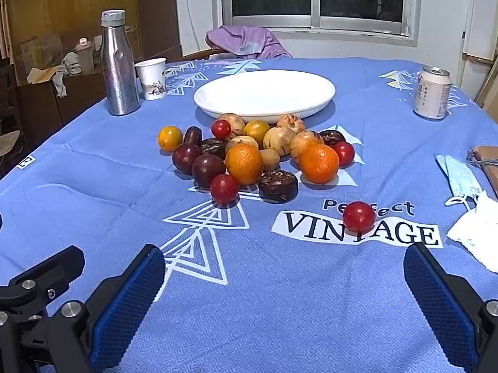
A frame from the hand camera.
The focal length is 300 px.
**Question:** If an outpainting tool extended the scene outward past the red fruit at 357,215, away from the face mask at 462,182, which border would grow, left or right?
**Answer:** Left.

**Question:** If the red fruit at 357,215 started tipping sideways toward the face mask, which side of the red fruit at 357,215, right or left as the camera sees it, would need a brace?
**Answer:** Right.

